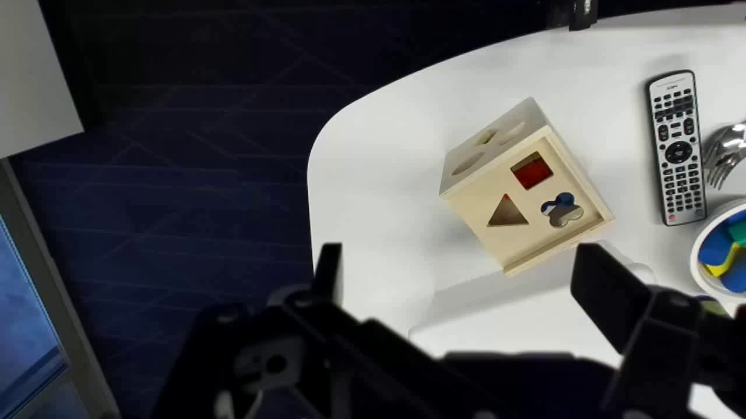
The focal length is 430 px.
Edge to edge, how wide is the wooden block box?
about 137 mm
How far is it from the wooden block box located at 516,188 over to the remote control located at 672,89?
about 229 mm
